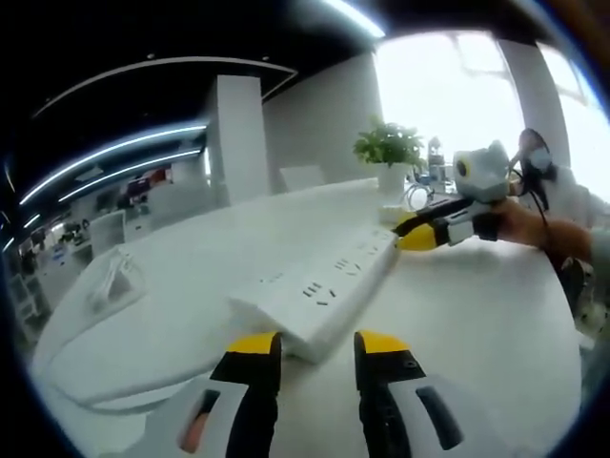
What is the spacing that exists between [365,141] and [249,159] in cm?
220.4

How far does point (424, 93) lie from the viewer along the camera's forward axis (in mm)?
1504

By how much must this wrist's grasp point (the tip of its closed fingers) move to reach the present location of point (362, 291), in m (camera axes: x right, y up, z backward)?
(0.044, 0.006, -0.037)

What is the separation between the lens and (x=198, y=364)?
0.358ft

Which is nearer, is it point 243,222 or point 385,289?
point 385,289

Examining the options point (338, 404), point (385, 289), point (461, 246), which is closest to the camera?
point (338, 404)

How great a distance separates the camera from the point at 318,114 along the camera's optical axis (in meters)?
2.43

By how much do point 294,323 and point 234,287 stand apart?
120mm

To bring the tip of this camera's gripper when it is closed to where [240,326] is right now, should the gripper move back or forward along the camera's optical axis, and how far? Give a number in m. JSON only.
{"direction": "forward", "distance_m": 0.026}

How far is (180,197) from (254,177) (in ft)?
6.28

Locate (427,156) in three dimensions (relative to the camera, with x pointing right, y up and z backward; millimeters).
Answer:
(479, 344, -693)

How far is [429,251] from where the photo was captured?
9.49 inches

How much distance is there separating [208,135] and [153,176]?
170.3 centimetres

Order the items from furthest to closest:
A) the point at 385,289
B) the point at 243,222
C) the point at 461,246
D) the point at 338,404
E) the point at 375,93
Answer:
the point at 375,93 > the point at 243,222 > the point at 461,246 > the point at 385,289 > the point at 338,404

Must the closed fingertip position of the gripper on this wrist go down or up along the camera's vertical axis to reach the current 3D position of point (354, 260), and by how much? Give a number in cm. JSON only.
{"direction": "up", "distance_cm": 3.0}

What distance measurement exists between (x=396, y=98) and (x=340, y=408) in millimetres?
2547

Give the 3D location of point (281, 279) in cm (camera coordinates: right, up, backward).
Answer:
(-2.4, -3.2, -15.5)

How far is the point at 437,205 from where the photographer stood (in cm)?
24.9

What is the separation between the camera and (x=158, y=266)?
275 mm

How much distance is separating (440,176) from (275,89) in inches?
120.62

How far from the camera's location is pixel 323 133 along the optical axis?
250.2 centimetres

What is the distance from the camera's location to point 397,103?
176.3 cm

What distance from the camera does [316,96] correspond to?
7.657 feet

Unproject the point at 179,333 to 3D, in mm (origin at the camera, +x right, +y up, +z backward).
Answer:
(-119, -85, -137)

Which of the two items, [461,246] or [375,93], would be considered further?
[375,93]

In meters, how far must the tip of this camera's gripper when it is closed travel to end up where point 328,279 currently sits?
0.04
